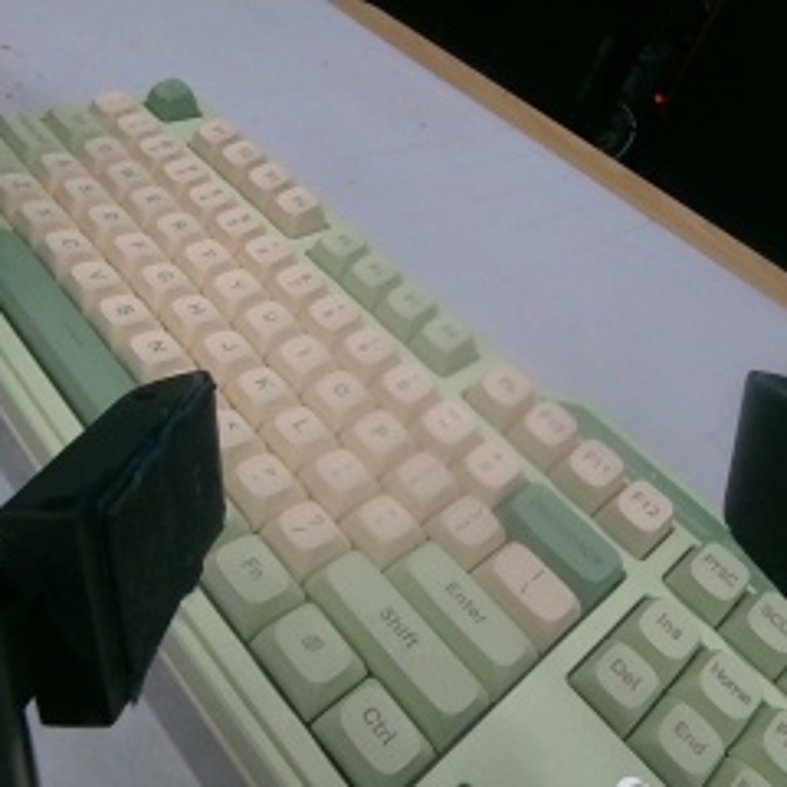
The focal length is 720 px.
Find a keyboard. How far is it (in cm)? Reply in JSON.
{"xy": [480, 614], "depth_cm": 17.8}
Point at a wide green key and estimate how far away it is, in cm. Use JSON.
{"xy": [542, 519], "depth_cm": 20.0}
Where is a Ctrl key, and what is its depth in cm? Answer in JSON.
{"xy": [368, 732], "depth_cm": 15.2}
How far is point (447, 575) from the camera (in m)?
0.184
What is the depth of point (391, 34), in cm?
57.7
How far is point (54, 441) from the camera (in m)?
0.193
